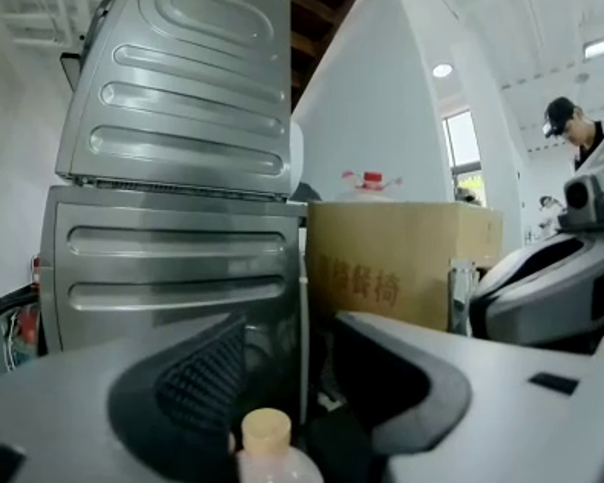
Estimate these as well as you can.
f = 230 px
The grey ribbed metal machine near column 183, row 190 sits 390 millimeters from the camera.
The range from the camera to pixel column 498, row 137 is 1269 millimeters.
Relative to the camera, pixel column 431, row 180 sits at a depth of 987 millimeters.
